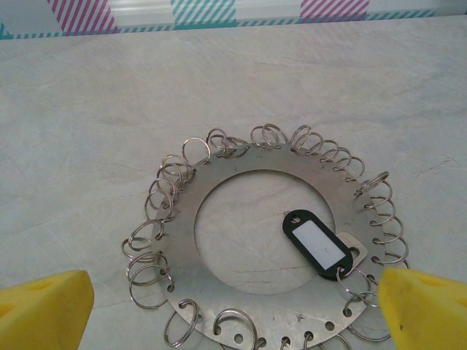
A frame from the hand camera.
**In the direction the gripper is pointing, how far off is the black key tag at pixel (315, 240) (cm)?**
About 7 centimetres.

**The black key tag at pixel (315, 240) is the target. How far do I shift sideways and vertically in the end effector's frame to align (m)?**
0.05 metres to the right, 0.04 metres down.

